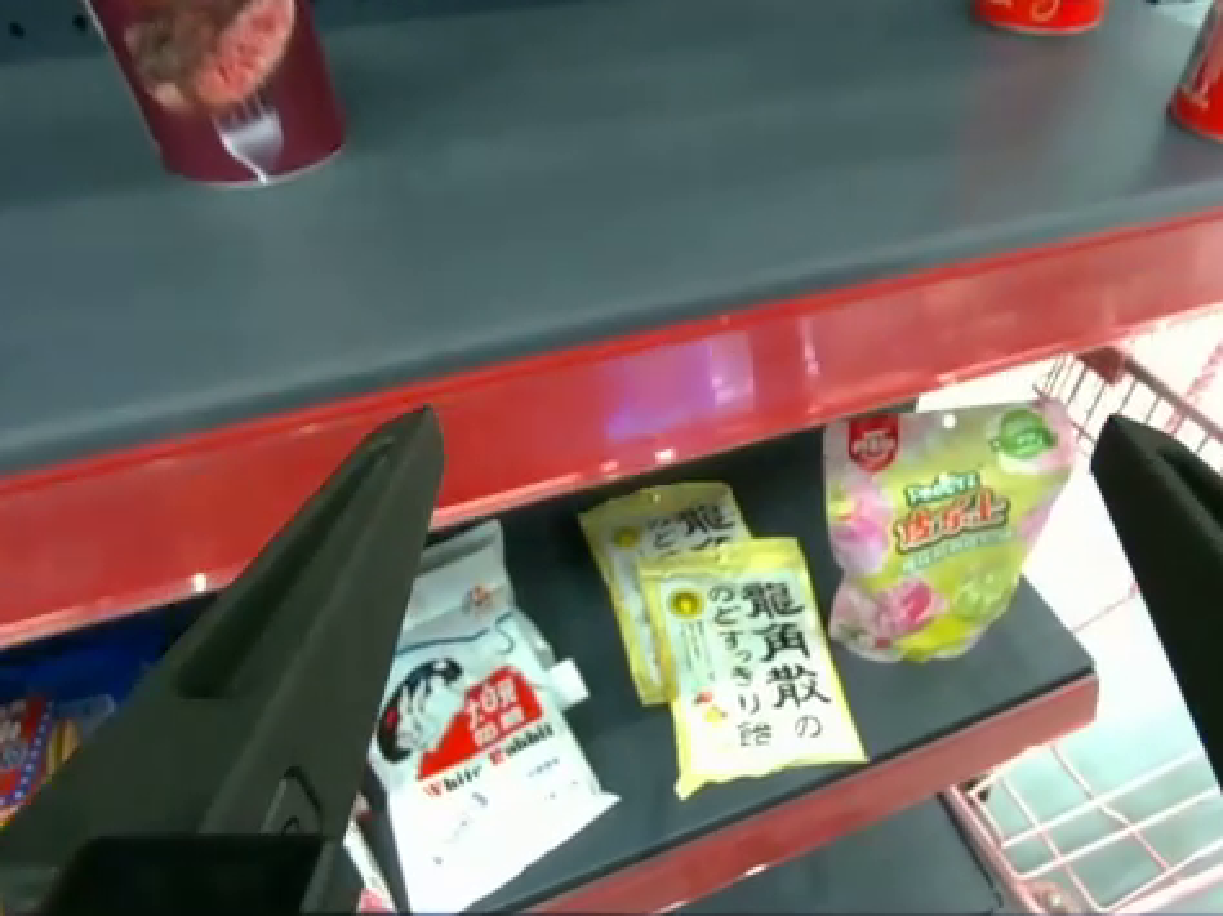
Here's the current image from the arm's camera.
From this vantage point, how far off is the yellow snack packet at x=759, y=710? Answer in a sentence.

The distance between the camera and the yellow snack packet at x=759, y=710 comes out to 0.580 metres.

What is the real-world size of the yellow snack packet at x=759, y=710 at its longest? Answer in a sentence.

Along its longest axis, the yellow snack packet at x=759, y=710 measures 0.176 metres.

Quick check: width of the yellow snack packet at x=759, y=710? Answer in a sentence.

A gripper closing on the yellow snack packet at x=759, y=710 needs an opening of about 0.114 metres.

